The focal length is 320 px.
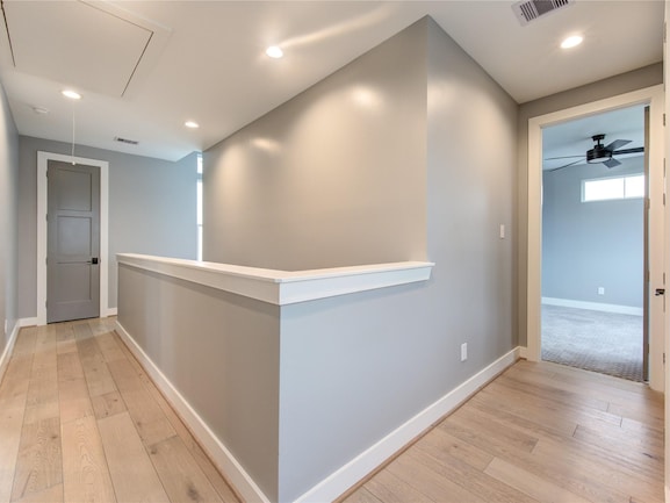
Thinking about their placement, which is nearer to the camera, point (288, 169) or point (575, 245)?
point (288, 169)

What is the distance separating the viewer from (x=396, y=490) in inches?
58.3

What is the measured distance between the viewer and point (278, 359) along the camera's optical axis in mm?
1229

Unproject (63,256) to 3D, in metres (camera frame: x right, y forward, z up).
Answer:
(-3.85, 4.67, -0.07)

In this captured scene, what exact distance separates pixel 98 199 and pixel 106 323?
1843 mm

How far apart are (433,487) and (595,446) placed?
3.43ft

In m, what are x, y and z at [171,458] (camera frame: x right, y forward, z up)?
(-0.86, 1.71, -1.08)

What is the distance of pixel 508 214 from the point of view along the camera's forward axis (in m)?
2.97

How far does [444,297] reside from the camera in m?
2.13

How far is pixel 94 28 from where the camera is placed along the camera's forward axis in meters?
2.09

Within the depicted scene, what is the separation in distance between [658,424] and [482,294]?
128 centimetres

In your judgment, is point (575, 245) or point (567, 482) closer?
point (567, 482)

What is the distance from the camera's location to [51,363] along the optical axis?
3.08 m

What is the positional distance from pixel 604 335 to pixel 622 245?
2286mm

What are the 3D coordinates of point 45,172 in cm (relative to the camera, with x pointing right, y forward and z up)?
(-393, 448, 107)

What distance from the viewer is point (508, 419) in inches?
80.8

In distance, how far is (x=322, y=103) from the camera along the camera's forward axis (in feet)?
8.95

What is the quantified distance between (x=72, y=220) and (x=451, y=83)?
5270mm

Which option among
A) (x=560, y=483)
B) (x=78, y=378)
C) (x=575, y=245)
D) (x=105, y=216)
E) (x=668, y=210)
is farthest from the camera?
(x=575, y=245)

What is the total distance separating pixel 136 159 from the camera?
17.0ft

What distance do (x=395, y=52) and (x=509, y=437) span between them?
2.52 meters

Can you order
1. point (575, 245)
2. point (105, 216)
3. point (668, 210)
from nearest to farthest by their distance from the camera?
point (668, 210) < point (105, 216) < point (575, 245)

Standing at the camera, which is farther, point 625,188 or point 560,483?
point 625,188
